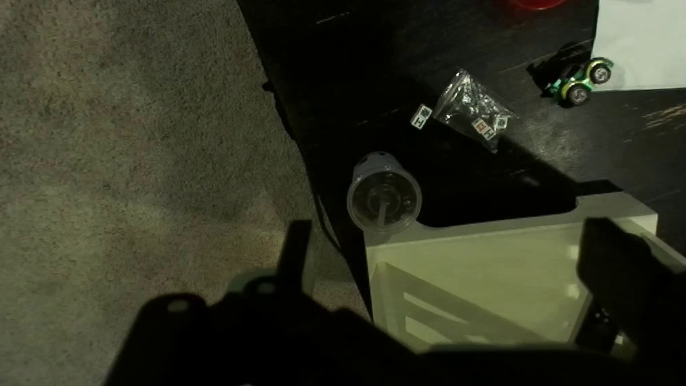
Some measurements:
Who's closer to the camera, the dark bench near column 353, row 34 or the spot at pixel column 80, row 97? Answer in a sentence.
Depth-wise, of the dark bench near column 353, row 34 and the spot at pixel column 80, row 97, the nearer is the dark bench near column 353, row 34.
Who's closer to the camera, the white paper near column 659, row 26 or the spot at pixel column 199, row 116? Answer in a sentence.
Depth-wise, of the white paper near column 659, row 26 and the spot at pixel column 199, row 116, the nearer is the white paper near column 659, row 26.
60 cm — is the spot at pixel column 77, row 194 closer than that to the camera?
No
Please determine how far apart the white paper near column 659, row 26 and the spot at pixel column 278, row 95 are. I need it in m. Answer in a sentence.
The straight-line distance between the white paper near column 659, row 26 and the spot at pixel column 278, row 95 is 0.546 m.
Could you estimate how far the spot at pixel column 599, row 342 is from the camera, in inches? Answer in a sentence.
Looking through the camera, the spot at pixel column 599, row 342 is about 29.3 in away.
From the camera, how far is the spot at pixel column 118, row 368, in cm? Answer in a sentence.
The spot at pixel column 118, row 368 appears at a camera distance of 9.2 cm.
